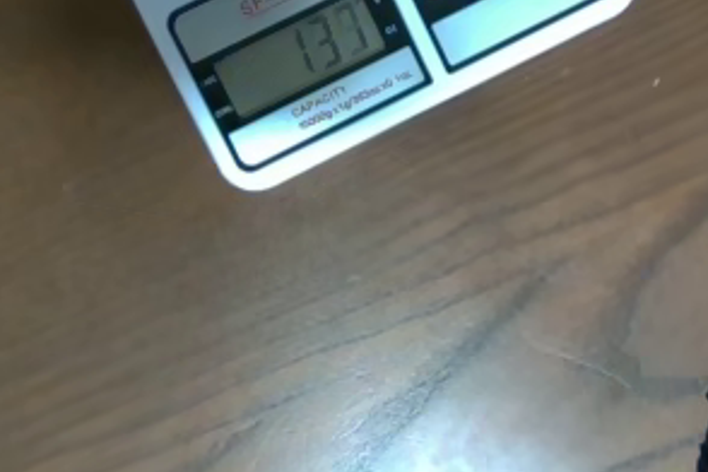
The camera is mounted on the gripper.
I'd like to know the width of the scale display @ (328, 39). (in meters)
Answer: 0.019
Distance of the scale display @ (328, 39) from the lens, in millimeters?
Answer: 248
